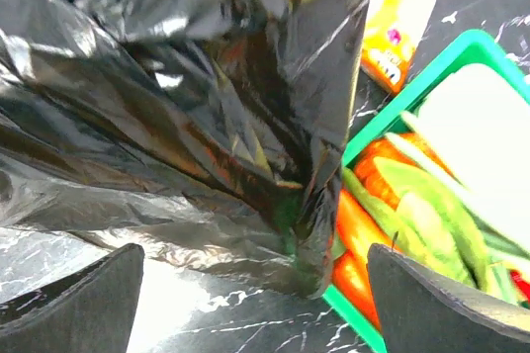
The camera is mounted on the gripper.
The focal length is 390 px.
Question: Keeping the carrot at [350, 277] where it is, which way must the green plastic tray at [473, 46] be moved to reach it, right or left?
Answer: left

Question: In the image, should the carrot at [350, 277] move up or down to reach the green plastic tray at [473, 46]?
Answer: up

